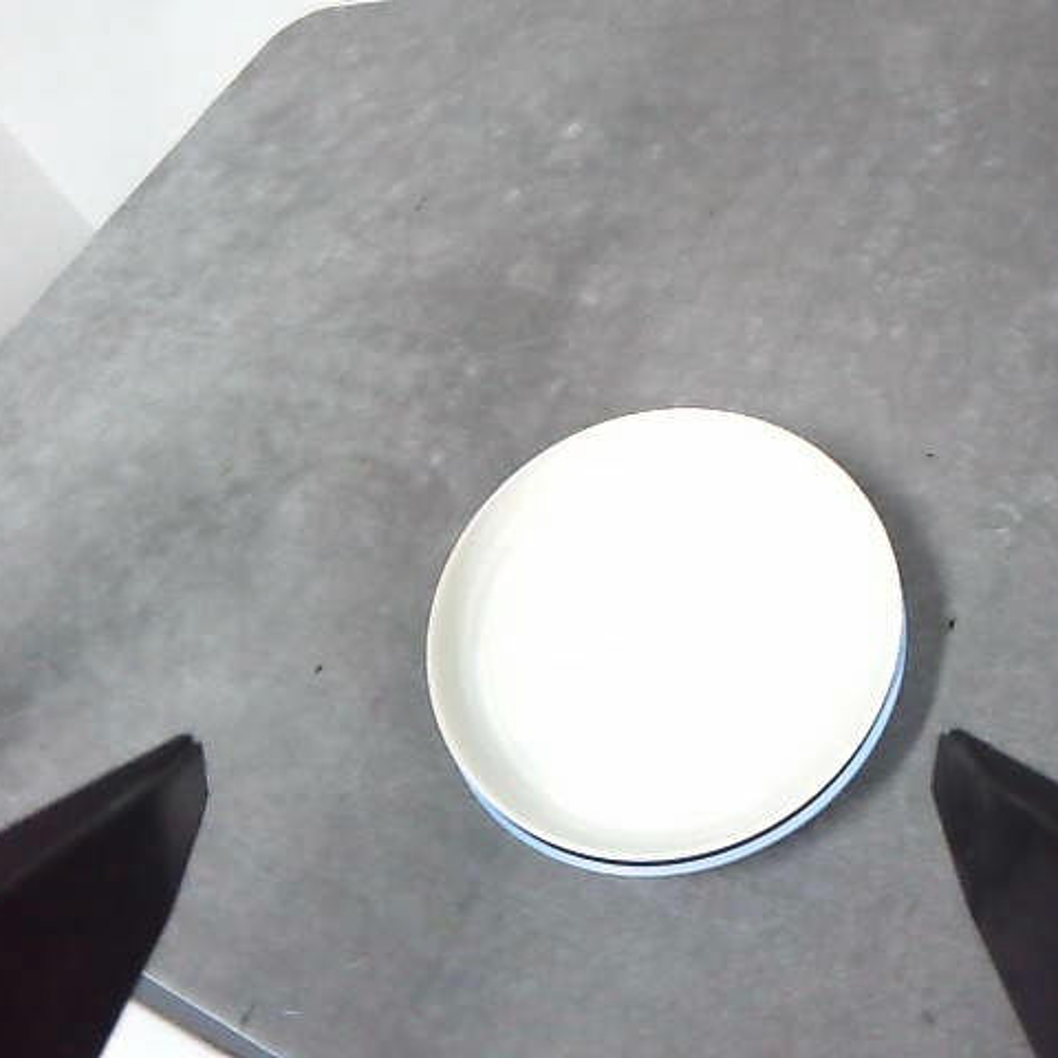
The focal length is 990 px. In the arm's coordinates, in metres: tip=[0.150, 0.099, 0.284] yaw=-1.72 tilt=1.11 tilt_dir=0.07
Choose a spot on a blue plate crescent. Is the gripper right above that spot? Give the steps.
Blue plate crescent: pixel (862, 754)
Where the gripper would land: below the picture
Error right in the picture: about 0.013 m
Error up in the picture: about 0.114 m
Picture right, in the arm's axes = (cos(yaw), sin(yaw)) = (cos(-1.72), sin(-1.72)) = (-0.149, -0.989)
Picture up, in the arm's axes = (-sin(yaw), cos(yaw)) = (0.989, -0.149)
Move = error right * picture right + error up * picture up = 0.013 * (-0.149, -0.989) + 0.114 * (0.989, -0.149) = (0.111, -0.030) m
Target = tip + move = (0.150, 0.099) + (0.111, -0.030) = (0.261, 0.069) m
Distance to move = sqrt(0.111^2 + (-0.030)^2) = 0.115 m
Lined up (within 0.02 m)? 0.115 >= 0.02, so no
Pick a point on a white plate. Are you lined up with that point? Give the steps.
White plate: pixel (664, 627)
Where the gripper would land: below the picture
Error right in the picture: about -0.059 m
Error up in the picture: about 0.191 m
Picture right, in the arm's axes = (cos(yaw), sin(yaw)) = (cos(-1.72), sin(-1.72)) = (-0.149, -0.989)
Picture up, in the arm's axes = (-sin(yaw), cos(yaw)) = (0.989, -0.149)
Move = error right * picture right + error up * picture up = -0.059 * (-0.149, -0.989) + 0.191 * (0.989, -0.149) = (0.198, 0.030) m
Target = tip + move = (0.150, 0.099) + (0.198, 0.030) = (0.348, 0.129) m
Distance to move = sqrt(0.198^2 + 0.030^2) = 0.200 m
Lined up (within 0.02 m)? 0.200 >= 0.02, so no
